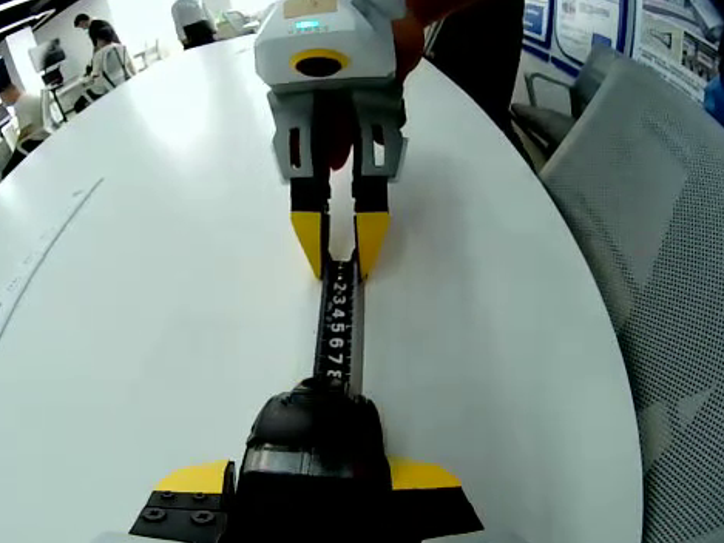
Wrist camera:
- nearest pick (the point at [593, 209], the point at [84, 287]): The point at [84, 287]
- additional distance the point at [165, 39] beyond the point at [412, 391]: 117.3 in
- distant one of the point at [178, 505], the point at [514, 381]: The point at [514, 381]
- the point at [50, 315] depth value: 7.9 in
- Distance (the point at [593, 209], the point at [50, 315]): 21.7 in
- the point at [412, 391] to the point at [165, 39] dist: 207.7 in
